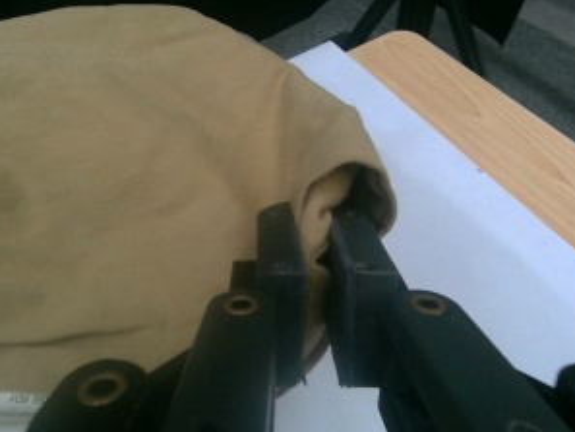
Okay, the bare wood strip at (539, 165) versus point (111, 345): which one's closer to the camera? point (111, 345)
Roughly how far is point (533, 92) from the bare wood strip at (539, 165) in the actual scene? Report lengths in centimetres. ~107.3 cm
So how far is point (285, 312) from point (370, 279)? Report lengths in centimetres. ~1.6 cm
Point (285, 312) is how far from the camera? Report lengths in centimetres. ~7.6 cm
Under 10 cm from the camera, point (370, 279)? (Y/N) Y
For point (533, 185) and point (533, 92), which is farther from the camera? point (533, 92)
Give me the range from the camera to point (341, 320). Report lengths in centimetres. ~7.9 cm
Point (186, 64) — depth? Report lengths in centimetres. ~19.8 cm
